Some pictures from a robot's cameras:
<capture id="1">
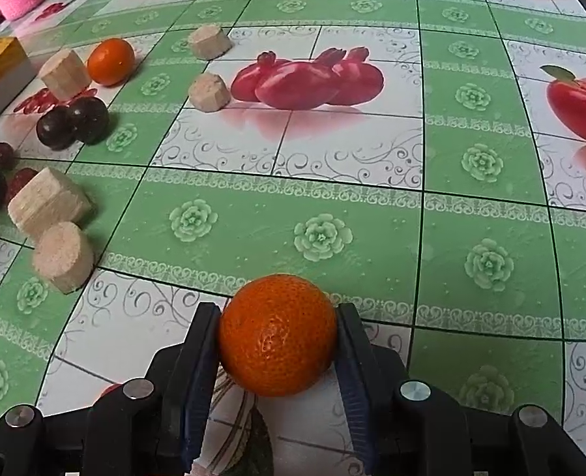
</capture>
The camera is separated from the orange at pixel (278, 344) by 100mm.
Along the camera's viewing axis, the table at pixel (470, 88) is 194mm out.
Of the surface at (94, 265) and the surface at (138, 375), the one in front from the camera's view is the surface at (138, 375).
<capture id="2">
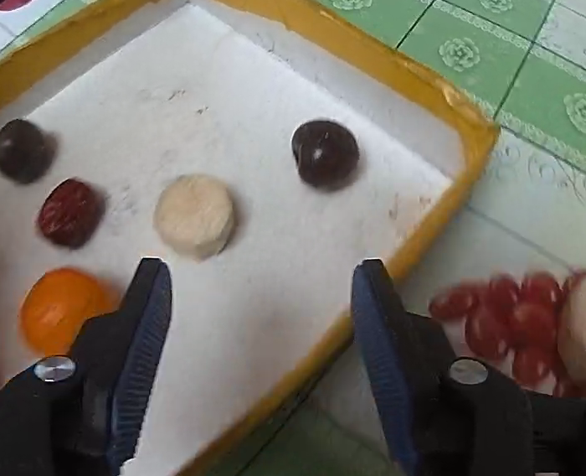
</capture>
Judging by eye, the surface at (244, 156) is 211mm from the camera.
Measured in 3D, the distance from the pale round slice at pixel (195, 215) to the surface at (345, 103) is 83mm.
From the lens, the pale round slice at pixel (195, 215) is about 183mm away.
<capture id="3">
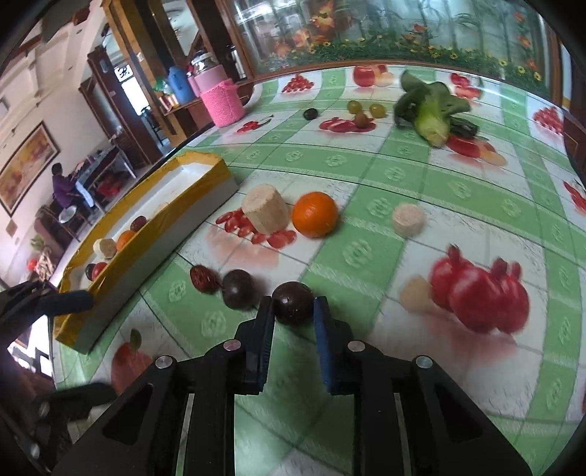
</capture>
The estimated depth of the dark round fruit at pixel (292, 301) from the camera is 121mm.
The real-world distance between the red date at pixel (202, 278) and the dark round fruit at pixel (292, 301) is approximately 83mm.
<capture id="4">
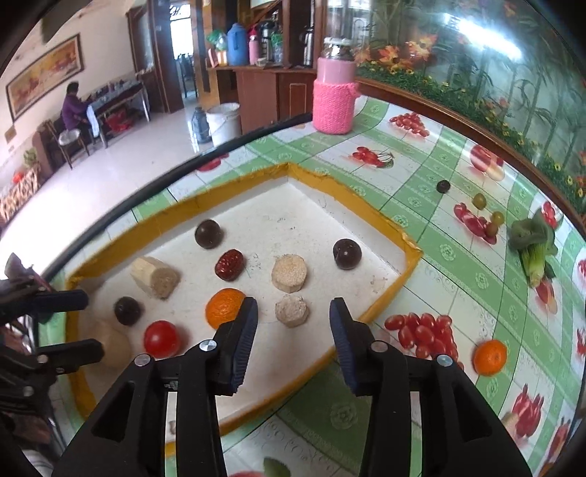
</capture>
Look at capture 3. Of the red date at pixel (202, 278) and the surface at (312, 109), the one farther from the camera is the surface at (312, 109).
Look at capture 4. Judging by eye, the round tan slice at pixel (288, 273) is 182mm from the camera.
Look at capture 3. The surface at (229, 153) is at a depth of 329mm.
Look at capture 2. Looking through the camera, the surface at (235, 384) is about 171mm away.
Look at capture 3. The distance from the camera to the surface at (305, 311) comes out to 122mm.
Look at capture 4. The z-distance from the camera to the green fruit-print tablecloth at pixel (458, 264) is 204mm.
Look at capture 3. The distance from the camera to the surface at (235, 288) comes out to 143mm.
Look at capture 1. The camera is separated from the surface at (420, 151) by 174mm.
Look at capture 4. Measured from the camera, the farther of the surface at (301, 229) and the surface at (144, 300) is the surface at (301, 229).
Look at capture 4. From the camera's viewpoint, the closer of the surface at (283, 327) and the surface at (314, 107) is the surface at (283, 327).
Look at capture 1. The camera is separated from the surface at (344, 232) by 158mm.
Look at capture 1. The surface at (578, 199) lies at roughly 147mm from the camera.
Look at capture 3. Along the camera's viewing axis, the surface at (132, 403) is 44mm out.
